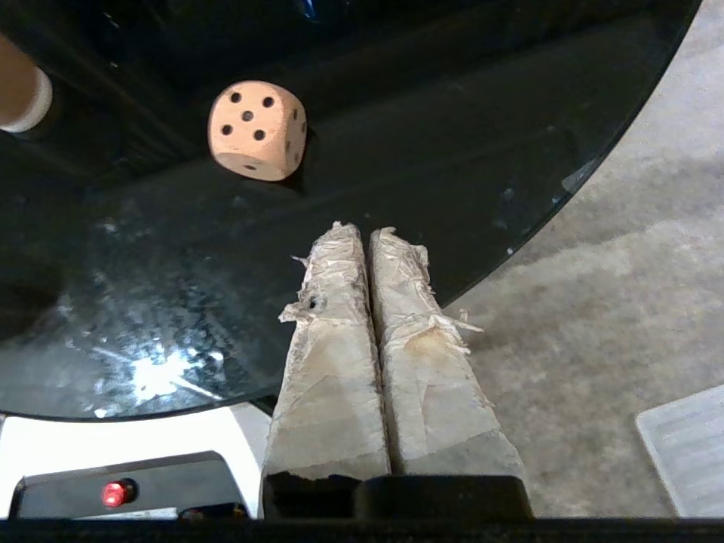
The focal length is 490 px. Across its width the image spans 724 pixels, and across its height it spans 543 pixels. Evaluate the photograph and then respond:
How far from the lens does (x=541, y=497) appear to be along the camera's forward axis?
713 millimetres

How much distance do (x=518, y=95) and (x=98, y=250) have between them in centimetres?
32.6

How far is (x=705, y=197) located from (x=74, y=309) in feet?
2.70

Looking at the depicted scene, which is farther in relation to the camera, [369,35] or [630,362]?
[630,362]

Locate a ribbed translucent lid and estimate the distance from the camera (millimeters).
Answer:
[723, 445], 693 millimeters

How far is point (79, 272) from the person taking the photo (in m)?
0.36

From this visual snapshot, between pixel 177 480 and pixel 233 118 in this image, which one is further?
pixel 177 480

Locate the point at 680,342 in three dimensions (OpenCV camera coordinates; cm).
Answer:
(44.6, 10.1, 71.6)

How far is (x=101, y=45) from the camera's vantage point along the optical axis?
1.252ft

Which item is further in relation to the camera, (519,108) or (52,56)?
(52,56)

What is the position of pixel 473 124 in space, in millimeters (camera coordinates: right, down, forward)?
(75, -100, 338)

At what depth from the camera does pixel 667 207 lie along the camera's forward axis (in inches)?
29.22

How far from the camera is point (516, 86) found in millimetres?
338

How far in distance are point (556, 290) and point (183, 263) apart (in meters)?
0.58

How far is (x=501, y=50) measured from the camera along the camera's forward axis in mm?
344

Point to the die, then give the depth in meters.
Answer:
(257, 130), 0.301 meters

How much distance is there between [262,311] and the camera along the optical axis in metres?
0.34

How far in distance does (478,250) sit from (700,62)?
68.4 centimetres

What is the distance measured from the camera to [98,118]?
0.37 m
